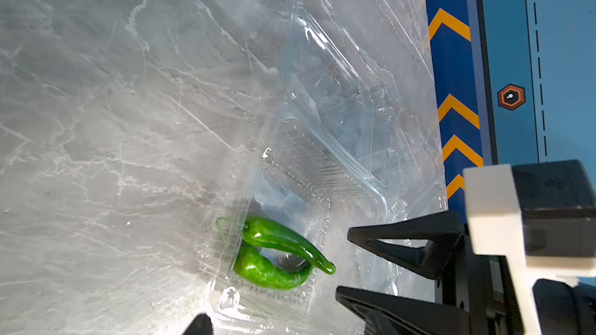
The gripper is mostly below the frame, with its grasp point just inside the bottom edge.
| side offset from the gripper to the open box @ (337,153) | 0.05m right. |
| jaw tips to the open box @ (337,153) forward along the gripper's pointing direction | 0.24m. |
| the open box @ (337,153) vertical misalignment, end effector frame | 0.06m down. |
